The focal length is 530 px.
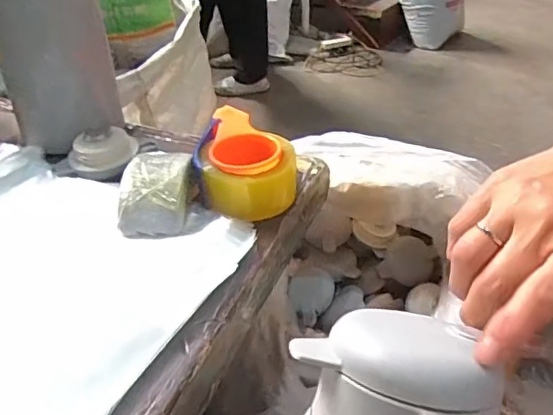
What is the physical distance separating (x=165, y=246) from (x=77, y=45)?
326mm

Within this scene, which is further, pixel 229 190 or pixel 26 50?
pixel 26 50

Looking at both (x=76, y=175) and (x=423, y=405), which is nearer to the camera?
(x=423, y=405)

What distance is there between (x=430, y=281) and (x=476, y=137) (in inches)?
53.82

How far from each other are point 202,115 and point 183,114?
0.07m

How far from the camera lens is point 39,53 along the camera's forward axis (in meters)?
0.67

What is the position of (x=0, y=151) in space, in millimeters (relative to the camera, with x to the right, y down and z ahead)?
(-351, -71, 678)

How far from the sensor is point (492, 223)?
278mm

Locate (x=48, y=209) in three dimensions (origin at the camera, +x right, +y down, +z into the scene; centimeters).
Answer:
(-24.9, 0.2, 58.2)

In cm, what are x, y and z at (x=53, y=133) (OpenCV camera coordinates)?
(-30.1, -10.0, 72.2)

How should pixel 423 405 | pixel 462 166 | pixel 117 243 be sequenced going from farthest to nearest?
pixel 462 166 > pixel 117 243 > pixel 423 405

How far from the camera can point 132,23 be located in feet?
4.44

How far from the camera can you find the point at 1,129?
0.79 m

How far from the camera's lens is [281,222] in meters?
0.58

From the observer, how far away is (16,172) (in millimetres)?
617

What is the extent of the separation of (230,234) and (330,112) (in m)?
2.20

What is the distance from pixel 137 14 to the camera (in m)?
1.33

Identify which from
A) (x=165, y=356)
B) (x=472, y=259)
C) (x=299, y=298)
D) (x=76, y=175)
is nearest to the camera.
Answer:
(x=472, y=259)

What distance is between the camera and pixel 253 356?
2.254 feet

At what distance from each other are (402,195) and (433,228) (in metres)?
0.08

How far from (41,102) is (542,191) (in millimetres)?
629

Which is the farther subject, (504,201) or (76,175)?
(76,175)

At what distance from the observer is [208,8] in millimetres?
2784
